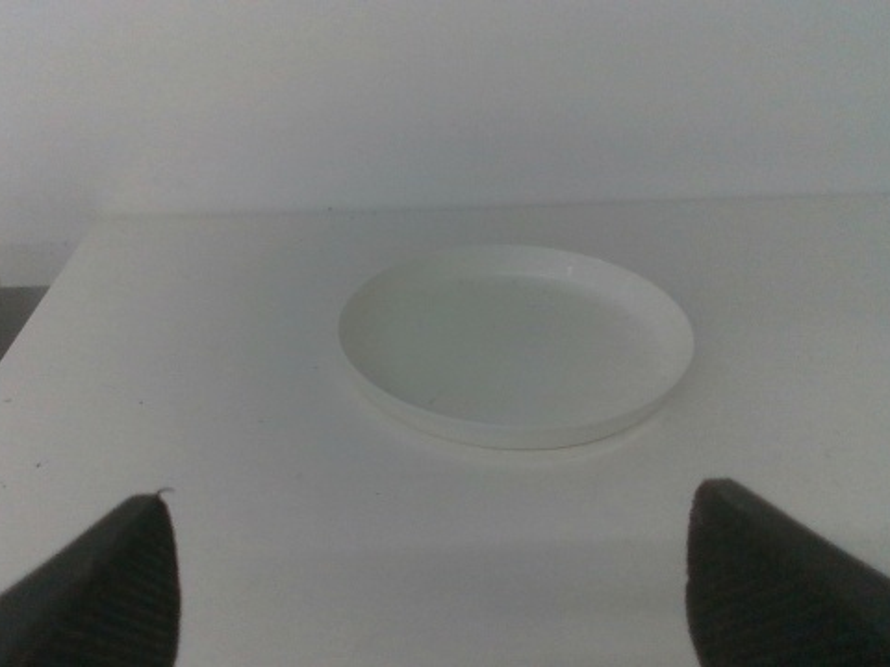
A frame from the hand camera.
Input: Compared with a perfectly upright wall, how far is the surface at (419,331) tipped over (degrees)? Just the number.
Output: 89
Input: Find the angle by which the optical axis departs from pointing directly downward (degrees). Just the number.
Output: 59
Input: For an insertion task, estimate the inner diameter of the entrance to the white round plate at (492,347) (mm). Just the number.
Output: 173
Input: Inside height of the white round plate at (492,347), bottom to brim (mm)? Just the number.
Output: 17
